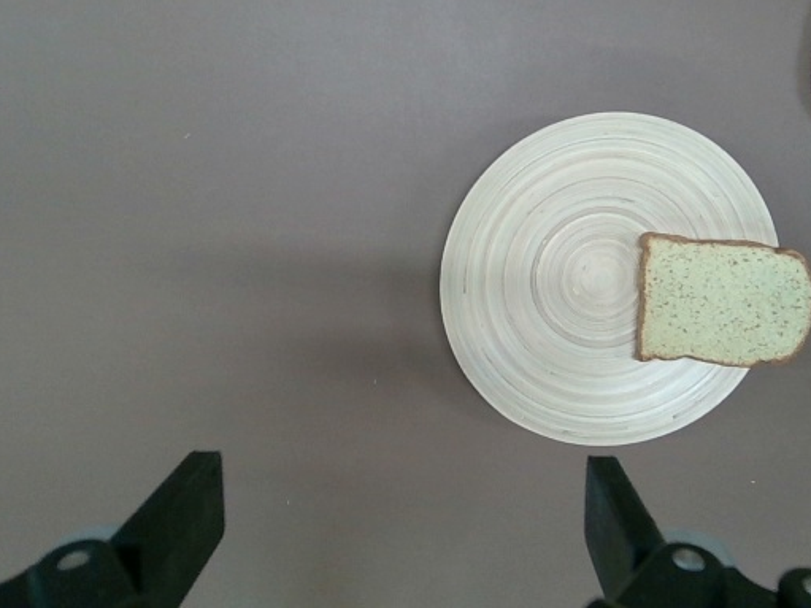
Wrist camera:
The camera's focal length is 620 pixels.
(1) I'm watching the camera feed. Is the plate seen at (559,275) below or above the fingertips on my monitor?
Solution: above
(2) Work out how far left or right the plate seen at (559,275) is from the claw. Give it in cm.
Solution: right: 11.3
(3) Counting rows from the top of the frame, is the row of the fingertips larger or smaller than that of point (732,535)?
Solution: smaller
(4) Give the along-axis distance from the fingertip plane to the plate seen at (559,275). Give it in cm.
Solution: 39.7
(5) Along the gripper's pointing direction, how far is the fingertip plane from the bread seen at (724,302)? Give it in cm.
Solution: 36.3
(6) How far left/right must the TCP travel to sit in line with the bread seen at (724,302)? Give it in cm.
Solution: right: 25.0
